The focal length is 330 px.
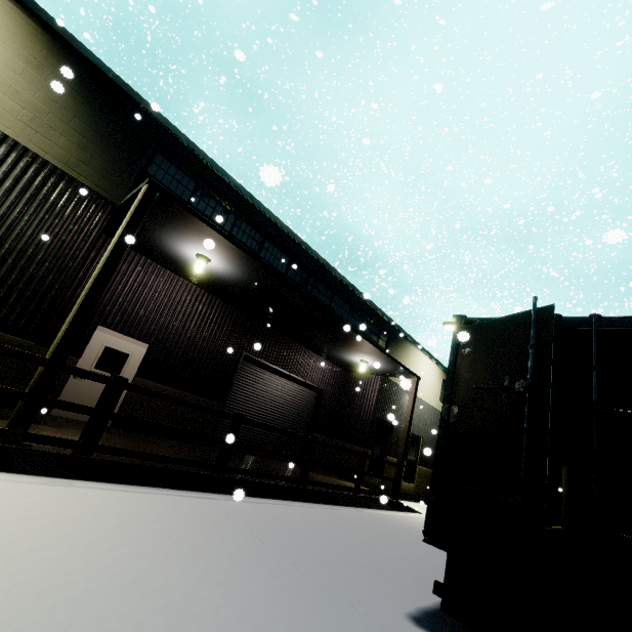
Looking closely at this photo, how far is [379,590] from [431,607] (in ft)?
2.22

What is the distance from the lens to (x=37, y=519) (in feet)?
10.5

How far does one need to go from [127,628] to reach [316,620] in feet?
5.35

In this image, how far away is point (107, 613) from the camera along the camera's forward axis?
225 cm

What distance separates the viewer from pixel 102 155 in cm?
753

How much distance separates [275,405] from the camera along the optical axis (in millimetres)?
13875

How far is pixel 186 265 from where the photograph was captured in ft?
31.8

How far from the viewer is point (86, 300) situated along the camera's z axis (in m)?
5.55

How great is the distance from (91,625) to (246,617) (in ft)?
3.84

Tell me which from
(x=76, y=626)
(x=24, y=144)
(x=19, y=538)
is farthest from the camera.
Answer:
(x=24, y=144)

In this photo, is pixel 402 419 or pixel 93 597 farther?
pixel 402 419

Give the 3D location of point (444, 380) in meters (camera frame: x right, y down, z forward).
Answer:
(8.31, 4.20, 21.25)

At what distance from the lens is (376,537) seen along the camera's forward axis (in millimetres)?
6644

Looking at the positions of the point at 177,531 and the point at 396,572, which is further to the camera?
the point at 396,572

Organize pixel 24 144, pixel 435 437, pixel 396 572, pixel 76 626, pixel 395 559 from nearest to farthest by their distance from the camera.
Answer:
pixel 76 626, pixel 396 572, pixel 395 559, pixel 24 144, pixel 435 437

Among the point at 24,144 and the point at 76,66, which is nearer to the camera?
the point at 24,144

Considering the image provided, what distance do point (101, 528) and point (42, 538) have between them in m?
0.61

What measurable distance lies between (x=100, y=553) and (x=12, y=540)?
2.30ft

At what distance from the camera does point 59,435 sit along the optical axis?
6.35 m

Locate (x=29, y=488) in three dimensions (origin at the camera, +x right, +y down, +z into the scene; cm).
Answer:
(-344, 207, 390)

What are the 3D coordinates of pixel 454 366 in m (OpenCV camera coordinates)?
(1.87, 0.68, 4.43)

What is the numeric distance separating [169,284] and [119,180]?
3.52 m

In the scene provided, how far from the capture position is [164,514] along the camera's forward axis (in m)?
4.37
